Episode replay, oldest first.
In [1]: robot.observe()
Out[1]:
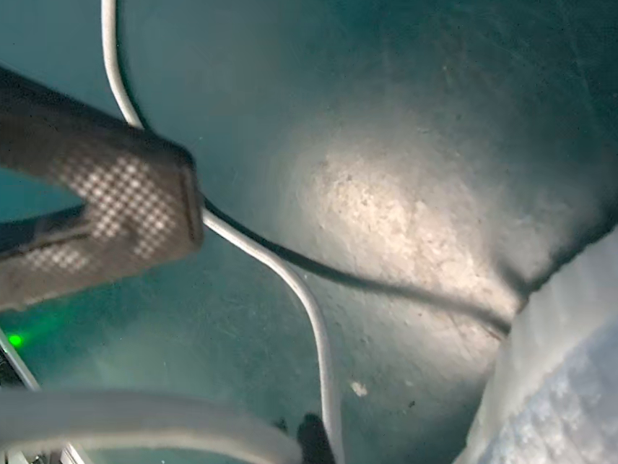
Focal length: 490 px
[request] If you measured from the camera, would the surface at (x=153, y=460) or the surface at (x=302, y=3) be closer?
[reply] It looks like the surface at (x=302, y=3) is nearer.
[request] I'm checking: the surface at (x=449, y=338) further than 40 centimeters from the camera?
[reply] no
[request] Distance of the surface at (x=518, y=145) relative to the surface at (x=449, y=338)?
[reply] They're about 5.8 centimeters apart.
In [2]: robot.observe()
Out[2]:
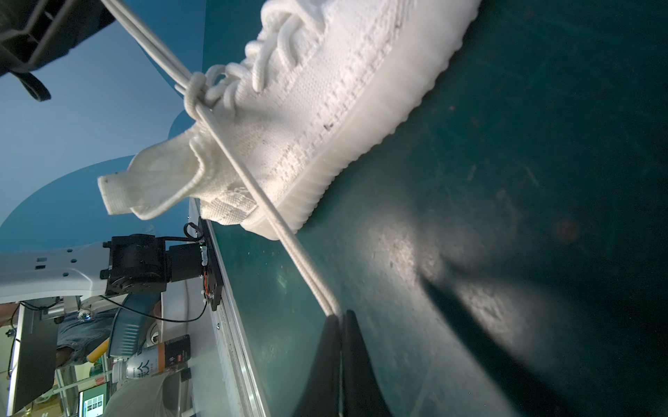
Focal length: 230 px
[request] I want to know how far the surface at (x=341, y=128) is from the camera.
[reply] That's 10.6 centimeters.
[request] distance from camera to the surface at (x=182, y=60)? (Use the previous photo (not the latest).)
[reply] It's 16.8 centimeters away.
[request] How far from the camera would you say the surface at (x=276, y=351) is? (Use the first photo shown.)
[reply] 19.6 centimeters.
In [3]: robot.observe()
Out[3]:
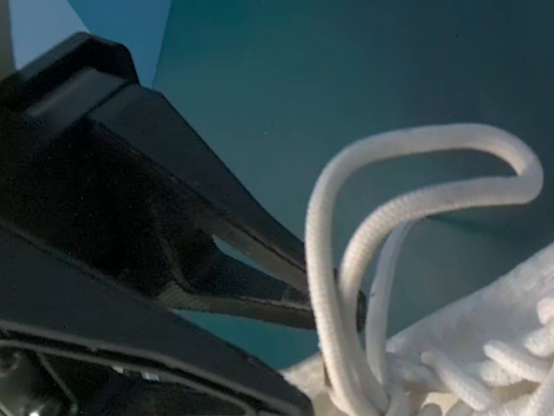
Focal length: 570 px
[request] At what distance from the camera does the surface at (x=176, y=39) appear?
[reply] That's 57.9 centimeters.
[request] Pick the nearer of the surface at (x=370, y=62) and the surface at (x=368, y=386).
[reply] The surface at (x=368, y=386) sits closer.
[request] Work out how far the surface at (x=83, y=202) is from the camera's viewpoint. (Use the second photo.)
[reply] Around 58.9 centimeters.
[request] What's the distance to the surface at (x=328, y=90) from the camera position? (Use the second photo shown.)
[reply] The surface at (x=328, y=90) sits about 10.1 centimeters away.
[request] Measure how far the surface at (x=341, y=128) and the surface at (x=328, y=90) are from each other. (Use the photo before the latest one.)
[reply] Close to 1.6 centimeters.
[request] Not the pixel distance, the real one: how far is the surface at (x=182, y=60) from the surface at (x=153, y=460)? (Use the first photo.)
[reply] The distance is about 23.4 centimeters.
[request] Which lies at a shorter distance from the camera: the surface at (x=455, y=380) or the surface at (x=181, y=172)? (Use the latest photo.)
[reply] The surface at (x=455, y=380), it seems.
